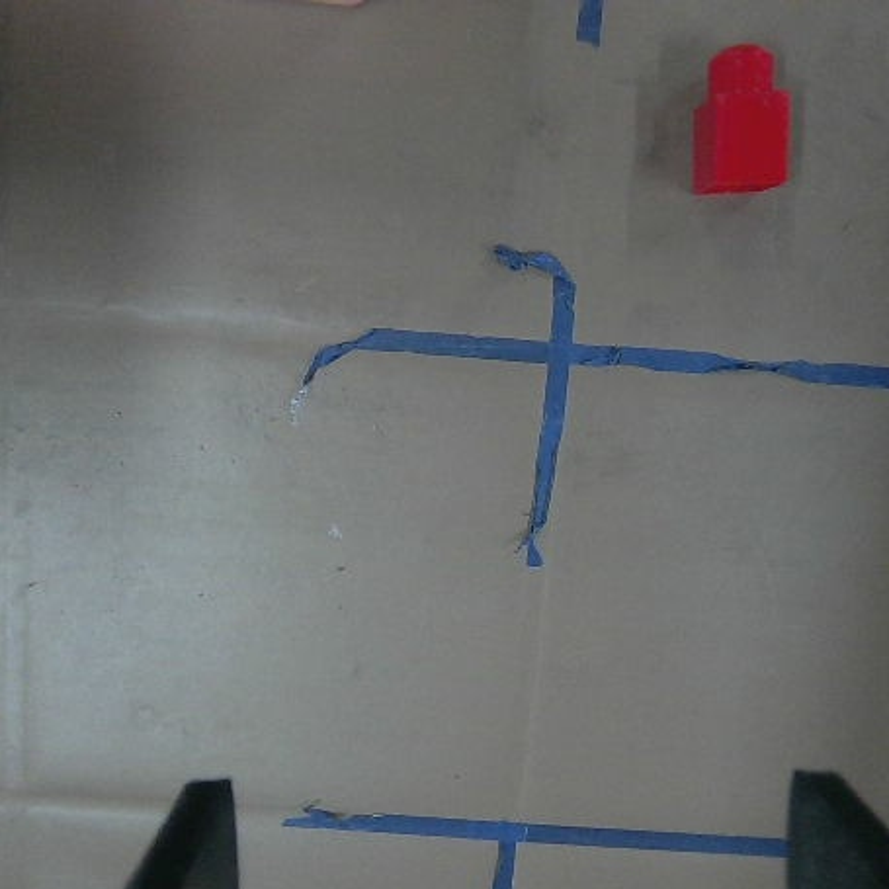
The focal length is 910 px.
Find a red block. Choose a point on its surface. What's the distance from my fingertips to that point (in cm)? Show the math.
Where the fingertips would meet: pixel (506, 796), depth ≈ 16.0 cm
Red block: pixel (745, 116), depth ≈ 37.6 cm
Forward = object depth - fingertip depth = 37.6 - 16.0 = 21.6 cm
Right of the fingertips ≈ 11.5 cm
Down from the fingertips ≈ -20.4 cm
Total distance = √(forward² + right² + down²) = √(21.6² + 11.5² + (-20.4)²) = 31.9 cm
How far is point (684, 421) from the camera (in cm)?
42.8
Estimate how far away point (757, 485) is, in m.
0.434
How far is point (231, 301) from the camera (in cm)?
41.6
